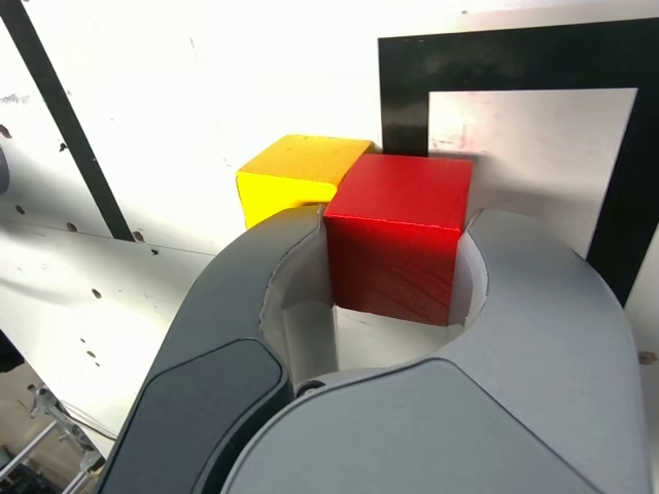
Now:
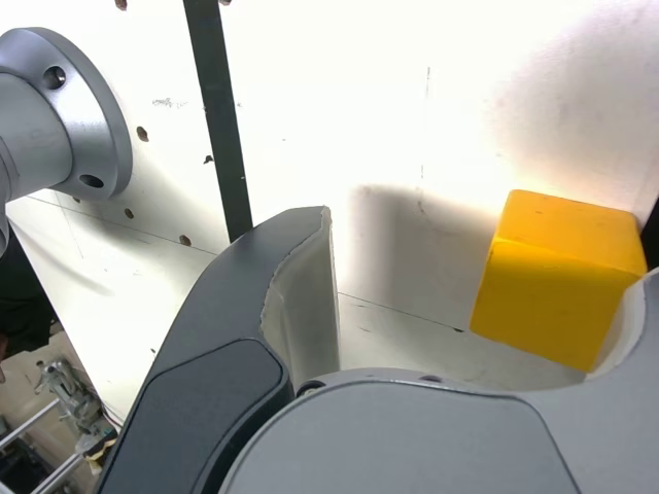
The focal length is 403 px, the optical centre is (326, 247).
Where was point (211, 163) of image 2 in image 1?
[66, 150]
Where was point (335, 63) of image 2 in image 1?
[124, 43]
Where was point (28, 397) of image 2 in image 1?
[27, 423]
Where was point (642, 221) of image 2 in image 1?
[378, 146]
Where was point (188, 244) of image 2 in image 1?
[75, 230]
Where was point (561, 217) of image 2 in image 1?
[305, 150]
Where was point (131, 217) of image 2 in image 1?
[22, 213]
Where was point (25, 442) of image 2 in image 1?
[30, 468]
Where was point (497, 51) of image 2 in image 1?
[232, 16]
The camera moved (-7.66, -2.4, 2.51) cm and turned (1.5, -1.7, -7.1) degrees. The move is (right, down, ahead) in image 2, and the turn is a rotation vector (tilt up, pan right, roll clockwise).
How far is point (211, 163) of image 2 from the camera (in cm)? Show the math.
In image 1: (66, 150)
Lens distortion: small
Without the rotation = (66, 150) rotated by (-1.5, 1.7, 7.1) degrees = (97, 133)
Shift in x = 97 − 211 = -114 px
Pixels from centre = 97 − 326 = -229 px
Depth = (focal length × move right − pixels from centre × move ahead) / shift = (403 × (-7.66) − (-229) × 2.51) / (-114) = (-3086.98 − (-574.79)) / (-114) = -2512.19 / (-114) = 22.0 cm
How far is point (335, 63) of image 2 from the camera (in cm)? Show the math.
In image 1: (124, 43)
Lens distortion: small
Without the rotation = (124, 43) rotated by (-1.5, 1.7, 7.1) degrees = (167, 37)
Shift in x = 167 − 335 = -168 px
Pixels from centre = 167 − 326 = -159 px
Depth = (focal length × move right − pixels from centre × move ahead) / shift = (403 × (-7.66) − (-159) × 2.51) / (-168) = (-3086.98 − (-399.09)) / (-168) = -2687.89 / (-168) = 16.0 cm
